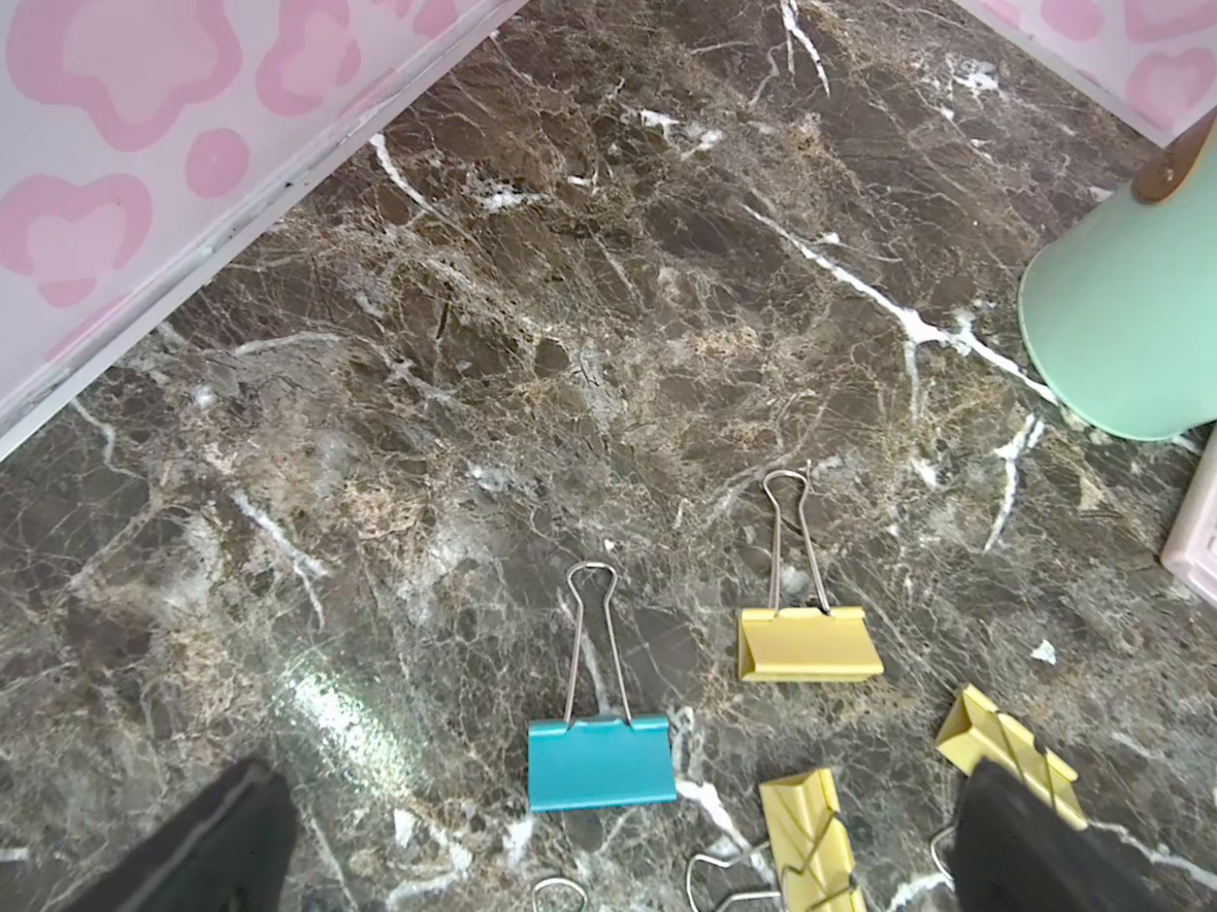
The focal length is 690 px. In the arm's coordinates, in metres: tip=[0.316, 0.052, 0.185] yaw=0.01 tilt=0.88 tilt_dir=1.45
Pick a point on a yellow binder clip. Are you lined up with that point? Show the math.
Yellow binder clip: at (794, 643)
Where the gripper would land if it went straight down: (545, 745)
Gap right in the picture ≈ 0.094 m
Gap up in the picture ≈ 0.033 m
Picture right, in the arm's axes = (cos(yaw), sin(yaw)) = (cos(0.01), sin(0.01)) = (1.000, 0.010)
Picture up, in the arm's axes = (-sin(yaw), cos(yaw)) = (-0.010, 1.000)
Move = gap right × picture right + gap up × picture up = 0.094 × (1.000, 0.010) + 0.033 × (-0.010, 1.000) = (0.094, 0.034) m
Goal = tip + move = (0.316, 0.052) + (0.094, 0.034) = (0.410, 0.086) m
Distance to move = √(0.094² + 0.034²) = 0.100 m
Lined up (within 0.02 m)? 0.100 ≥ 0.02, so no
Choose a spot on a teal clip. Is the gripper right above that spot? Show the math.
Teal clip: at (601, 763)
Where the gripper would land if it went straight down: (545, 745)
Gap right in the picture ≈ 0.020 m
Gap up in the picture ≈ -0.005 m
Picture right, in the arm's axes = (cos(yaw), sin(yaw)) = (cos(0.01), sin(0.01)) = (1.000, 0.010)
Picture up, in the arm's axes = (-sin(yaw), cos(yaw)) = (-0.010, 1.000)
Move = gap right × picture right + gap up × picture up = 0.020 × (1.000, 0.010) + (-0.005) × (-0.010, 1.000) = (0.020, -0.005) m
Goal = tip + move = (0.316, 0.052) + (0.020, -0.005) = (0.336, 0.047) m
Distance to move = √(0.020² + (-0.005)²) = 0.021 m
Lined up (within 0.02 m)? 0.021 ≥ 0.02, so no
